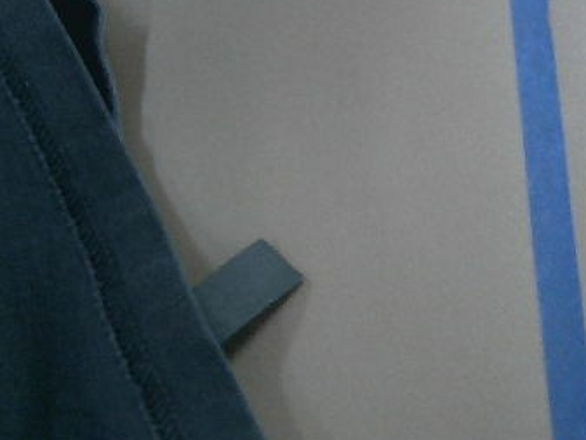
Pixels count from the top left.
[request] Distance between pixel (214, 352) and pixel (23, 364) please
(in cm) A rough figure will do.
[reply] 5 cm.
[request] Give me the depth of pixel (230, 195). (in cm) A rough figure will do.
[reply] 22 cm.
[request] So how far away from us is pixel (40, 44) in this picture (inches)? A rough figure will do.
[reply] 9 in.
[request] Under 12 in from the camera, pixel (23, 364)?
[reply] Yes.
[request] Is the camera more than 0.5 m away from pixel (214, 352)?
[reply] No.
